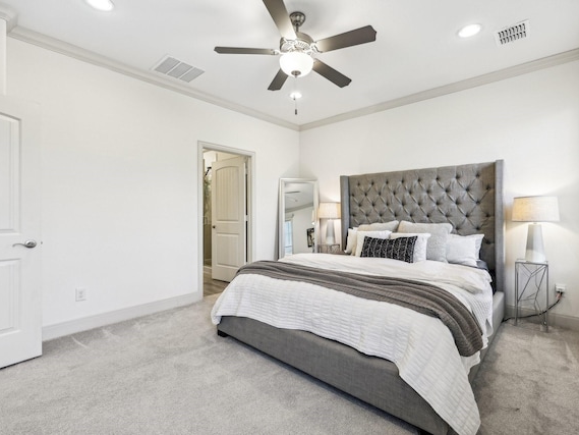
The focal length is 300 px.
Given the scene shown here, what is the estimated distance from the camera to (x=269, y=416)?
1670 millimetres

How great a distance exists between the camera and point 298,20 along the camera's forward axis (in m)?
2.35

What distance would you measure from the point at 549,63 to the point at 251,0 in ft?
9.61

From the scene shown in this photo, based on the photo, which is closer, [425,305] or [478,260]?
[425,305]

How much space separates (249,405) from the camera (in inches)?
69.5

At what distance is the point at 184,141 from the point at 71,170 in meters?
1.24

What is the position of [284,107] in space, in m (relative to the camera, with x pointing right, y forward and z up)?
(-0.07, 4.37, 1.60)

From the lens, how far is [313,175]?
5013 millimetres

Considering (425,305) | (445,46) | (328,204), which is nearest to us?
(425,305)

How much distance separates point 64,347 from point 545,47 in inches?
199

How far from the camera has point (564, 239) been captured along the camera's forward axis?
278cm

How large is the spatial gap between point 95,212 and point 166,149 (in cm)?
104

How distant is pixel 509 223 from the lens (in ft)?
10.1

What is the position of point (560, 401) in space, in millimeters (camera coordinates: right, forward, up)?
(1599, 1691, -1087)

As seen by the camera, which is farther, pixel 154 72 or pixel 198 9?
pixel 154 72

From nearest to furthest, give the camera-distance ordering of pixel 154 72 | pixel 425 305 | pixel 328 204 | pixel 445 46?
pixel 425 305 < pixel 445 46 < pixel 154 72 < pixel 328 204

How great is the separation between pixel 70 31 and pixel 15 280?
2.10 meters

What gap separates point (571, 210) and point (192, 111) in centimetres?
426

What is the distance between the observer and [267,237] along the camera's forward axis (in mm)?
4776

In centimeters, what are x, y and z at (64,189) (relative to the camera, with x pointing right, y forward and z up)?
(-208, 288, 25)

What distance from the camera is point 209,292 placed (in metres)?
4.38

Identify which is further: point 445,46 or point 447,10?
point 445,46

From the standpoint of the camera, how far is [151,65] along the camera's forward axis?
10.5ft
